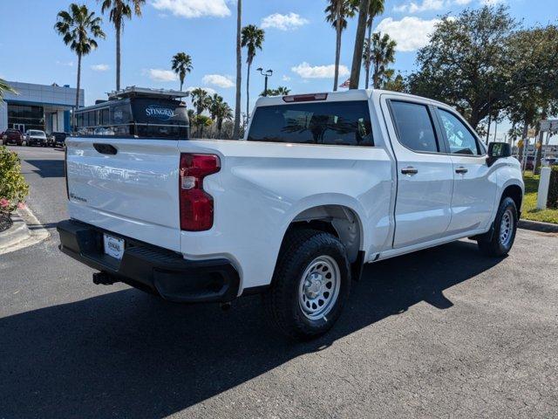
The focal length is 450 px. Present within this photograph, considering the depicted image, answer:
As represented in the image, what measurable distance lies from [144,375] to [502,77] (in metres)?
21.7

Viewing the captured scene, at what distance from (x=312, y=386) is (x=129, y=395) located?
1.15 meters

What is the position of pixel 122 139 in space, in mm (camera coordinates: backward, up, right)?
(-3240, 503, -1121)

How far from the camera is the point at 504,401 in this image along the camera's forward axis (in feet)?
9.36

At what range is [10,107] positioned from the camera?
5766 cm

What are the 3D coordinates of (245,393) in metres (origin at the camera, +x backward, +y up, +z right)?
(-2.87, -1.16, -0.21)

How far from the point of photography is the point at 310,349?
348 cm

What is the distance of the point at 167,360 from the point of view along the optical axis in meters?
3.25

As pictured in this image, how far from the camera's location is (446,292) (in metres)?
4.87

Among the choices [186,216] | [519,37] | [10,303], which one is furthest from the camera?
[519,37]

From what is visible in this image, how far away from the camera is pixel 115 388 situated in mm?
2852

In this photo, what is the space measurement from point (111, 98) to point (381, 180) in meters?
16.3

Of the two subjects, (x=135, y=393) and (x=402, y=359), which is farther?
(x=402, y=359)

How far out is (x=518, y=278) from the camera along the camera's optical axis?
5.43 meters

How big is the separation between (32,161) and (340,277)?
20544 mm

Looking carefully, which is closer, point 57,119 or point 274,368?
point 274,368

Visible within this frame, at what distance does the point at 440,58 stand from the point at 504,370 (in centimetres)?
2148

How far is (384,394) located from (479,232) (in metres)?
3.49

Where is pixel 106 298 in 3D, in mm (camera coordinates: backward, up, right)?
(-4414, -863, -1680)

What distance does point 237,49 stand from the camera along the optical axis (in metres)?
23.8

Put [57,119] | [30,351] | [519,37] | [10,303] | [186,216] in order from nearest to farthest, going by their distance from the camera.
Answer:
[186,216]
[30,351]
[10,303]
[519,37]
[57,119]

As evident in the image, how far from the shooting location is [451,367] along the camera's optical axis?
326 cm

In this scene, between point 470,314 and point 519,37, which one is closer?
point 470,314
